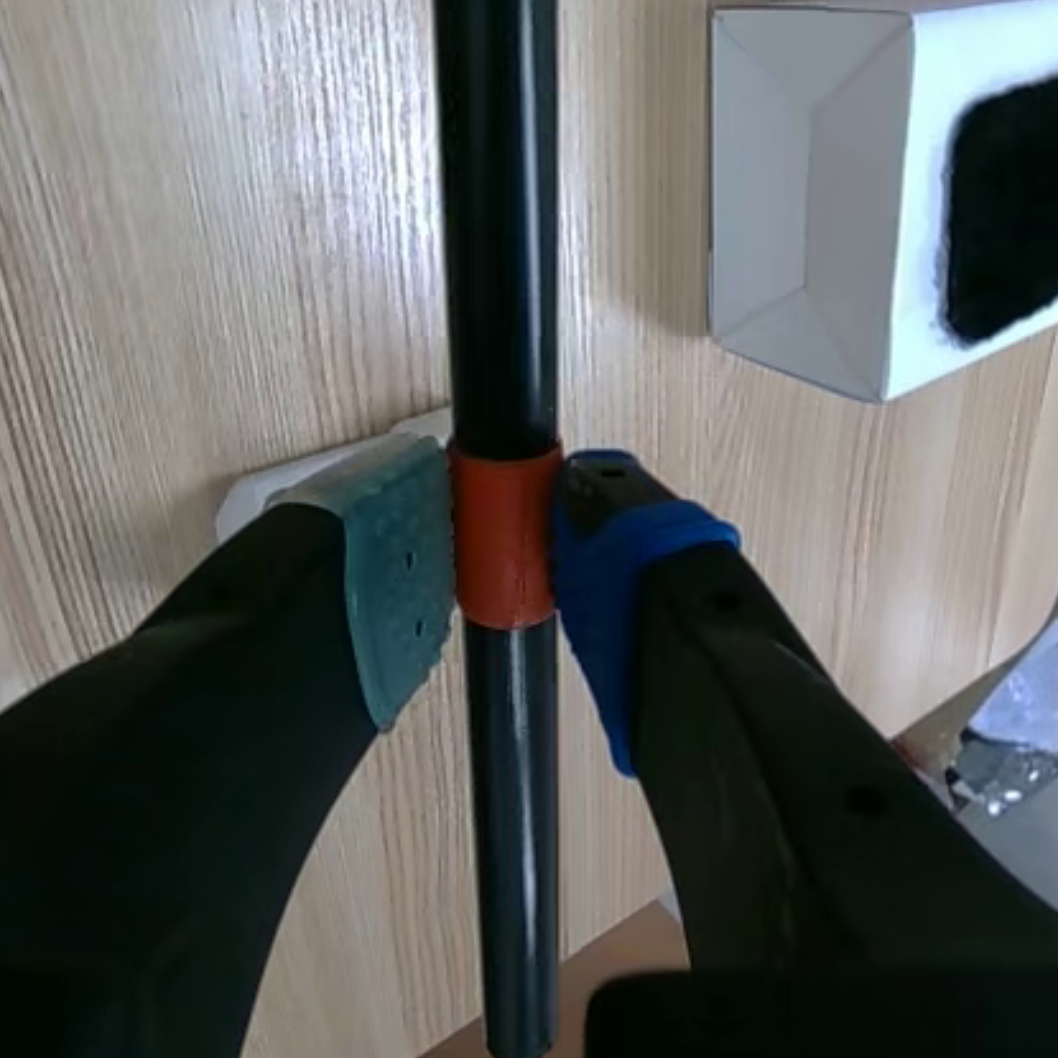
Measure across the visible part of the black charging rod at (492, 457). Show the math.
Actual size ≈ 1.3 cm
Endpoints: (450, 457), (559, 457)
Apparent size = 559 - 450 = 109 px
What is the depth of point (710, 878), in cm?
7.9
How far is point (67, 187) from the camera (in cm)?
22.2
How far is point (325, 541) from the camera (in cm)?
9.3
